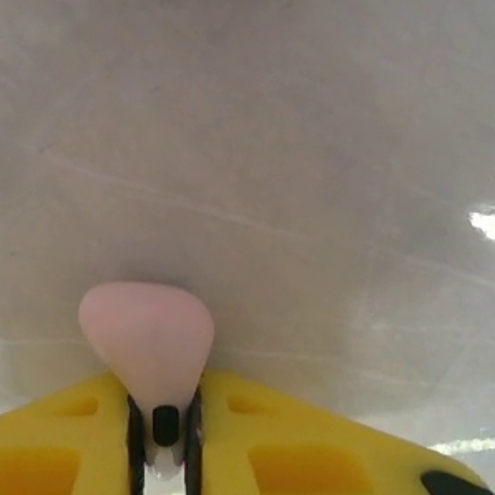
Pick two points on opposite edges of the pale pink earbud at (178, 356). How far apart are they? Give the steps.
Physical span: about 1.3 cm
Opposite edges: (125, 384), (212, 339)
Span in the image = sqrt((212 - 125)^2 + (384 - 339)^2) = 98 px
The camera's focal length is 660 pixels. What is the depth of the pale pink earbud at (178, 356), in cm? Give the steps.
Depth = focal length * physical span / span in the image = 660 * 1.3 / 98 = 8.8 cm
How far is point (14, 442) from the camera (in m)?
0.069
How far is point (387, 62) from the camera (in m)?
0.073
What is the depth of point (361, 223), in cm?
8.1
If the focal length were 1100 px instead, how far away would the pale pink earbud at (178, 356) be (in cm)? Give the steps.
Depth = focal length * physical span / span in the image = 1100 * 1.3 / 98 = 14.6 cm
